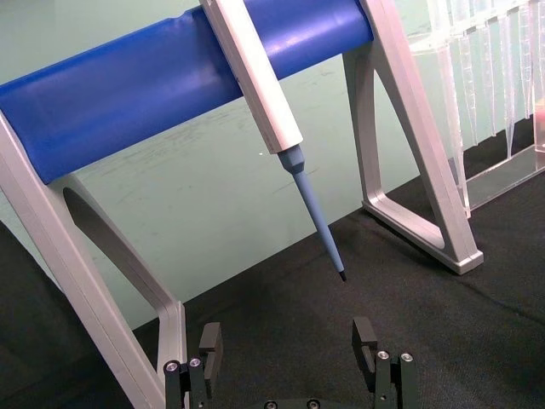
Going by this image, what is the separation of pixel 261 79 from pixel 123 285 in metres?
0.612

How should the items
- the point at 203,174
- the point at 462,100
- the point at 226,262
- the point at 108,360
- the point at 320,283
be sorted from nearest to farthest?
the point at 108,360 → the point at 320,283 → the point at 203,174 → the point at 226,262 → the point at 462,100

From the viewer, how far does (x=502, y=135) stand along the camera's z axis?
468mm

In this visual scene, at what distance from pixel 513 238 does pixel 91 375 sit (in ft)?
1.487

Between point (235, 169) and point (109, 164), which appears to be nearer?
point (109, 164)

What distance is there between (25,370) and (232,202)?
0.445 meters

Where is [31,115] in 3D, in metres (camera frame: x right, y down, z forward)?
(-0.162, -0.056, 0.221)

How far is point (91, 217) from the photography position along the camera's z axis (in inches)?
11.35

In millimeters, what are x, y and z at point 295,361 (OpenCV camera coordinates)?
(18, 137, 281)

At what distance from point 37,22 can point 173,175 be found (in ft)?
1.028

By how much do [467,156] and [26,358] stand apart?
733 millimetres

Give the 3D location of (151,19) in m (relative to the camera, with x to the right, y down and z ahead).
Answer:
(-0.207, -0.304, 0.561)

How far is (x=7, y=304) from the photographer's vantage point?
20.85 inches

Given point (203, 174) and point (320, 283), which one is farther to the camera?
point (203, 174)

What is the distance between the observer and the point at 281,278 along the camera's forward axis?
1.267 feet

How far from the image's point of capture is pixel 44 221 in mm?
221

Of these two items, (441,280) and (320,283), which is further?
(320,283)

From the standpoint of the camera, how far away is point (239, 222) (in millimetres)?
731

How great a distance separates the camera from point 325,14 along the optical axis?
0.809 feet

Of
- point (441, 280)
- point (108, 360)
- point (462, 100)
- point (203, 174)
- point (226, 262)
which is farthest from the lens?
point (462, 100)

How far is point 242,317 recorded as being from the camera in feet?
1.152

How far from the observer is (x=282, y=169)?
0.725 meters

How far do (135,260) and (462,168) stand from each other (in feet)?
1.125
